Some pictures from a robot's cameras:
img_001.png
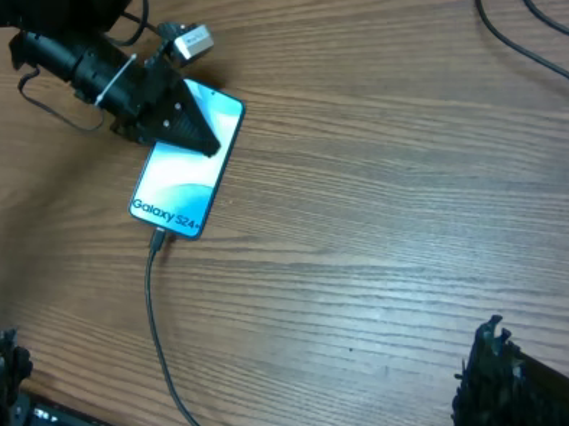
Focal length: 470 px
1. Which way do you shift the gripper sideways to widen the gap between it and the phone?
Right
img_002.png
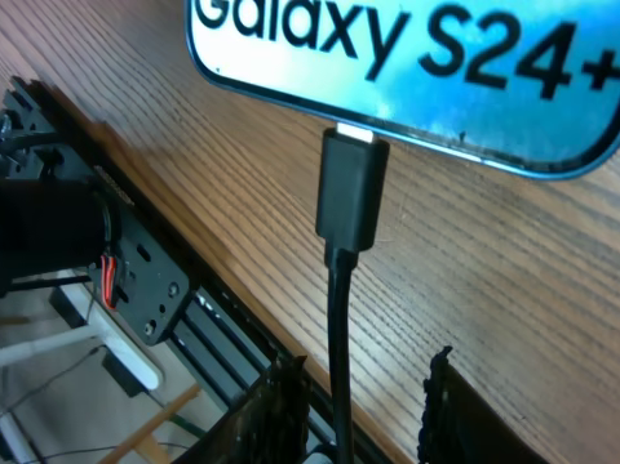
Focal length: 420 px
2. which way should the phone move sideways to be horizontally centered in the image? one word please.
Left
